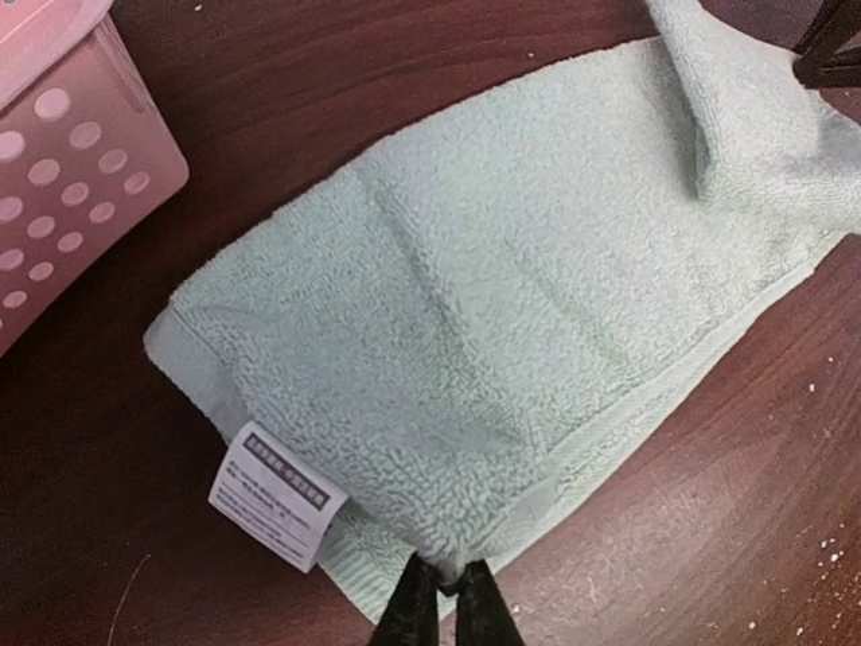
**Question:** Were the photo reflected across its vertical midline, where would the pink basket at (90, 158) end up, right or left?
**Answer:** right

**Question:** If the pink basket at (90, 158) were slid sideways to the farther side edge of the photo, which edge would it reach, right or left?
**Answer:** right

